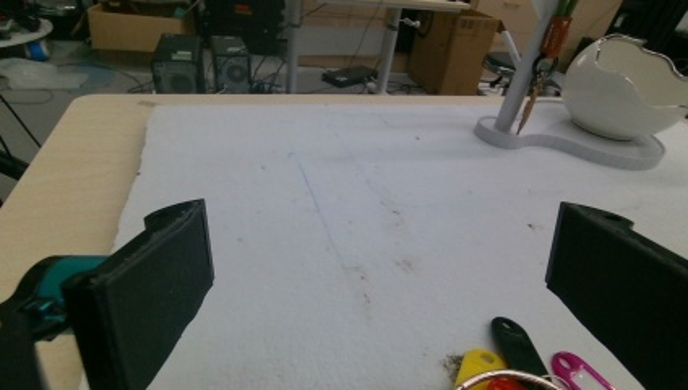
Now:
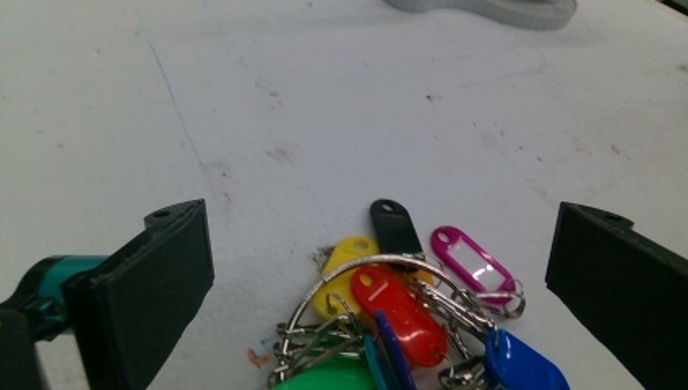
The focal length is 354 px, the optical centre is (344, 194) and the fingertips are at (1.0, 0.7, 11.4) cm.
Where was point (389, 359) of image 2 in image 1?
out of view
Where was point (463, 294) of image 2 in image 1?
out of view
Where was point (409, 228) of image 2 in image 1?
[530, 347]
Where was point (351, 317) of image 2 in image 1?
out of view
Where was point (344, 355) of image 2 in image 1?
out of view
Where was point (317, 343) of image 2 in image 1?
out of view
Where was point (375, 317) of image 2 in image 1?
out of view
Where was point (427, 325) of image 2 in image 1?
out of view
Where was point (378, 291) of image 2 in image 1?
out of view
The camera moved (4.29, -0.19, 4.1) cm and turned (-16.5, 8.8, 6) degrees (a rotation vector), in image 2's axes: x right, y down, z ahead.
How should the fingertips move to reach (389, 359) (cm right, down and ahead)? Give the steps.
Match in image 1: out of view, so can't triangulate
Depth by eye: about 12.6 cm
Right of the camera = (x - centre x) * depth / focal length = (389 - 344) * 12.6 / 354 = 1.6 cm
Down from the camera = (y - centre y) * depth / focal length = (359 - 194) * 12.6 / 354 = 5.9 cm
Offset = (right, down, depth) - fingertips = (1.6, 5.9, 12.6) - (1.0, 0.7, 11.4) = (0.6, 5.2, 1.2) cm
If I closed now, would that point be between the fingertips? no
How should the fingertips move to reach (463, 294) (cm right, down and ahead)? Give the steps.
Match in image 1: out of view, so can't triangulate
Depth by eye: about 15.2 cm
Right of the camera = (x - centre x) * depth / focal length = (463 - 344) * 15.2 / 354 = 5.1 cm
Down from the camera = (y - centre y) * depth / focal length = (294 - 194) * 15.2 / 354 = 4.3 cm
Offset = (right, down, depth) - fingertips = (5.1, 4.3, 15.2) - (1.0, 0.7, 11.4) = (4.1, 3.6, 3.8) cm
If I closed now, would that point be between the fingertips? no
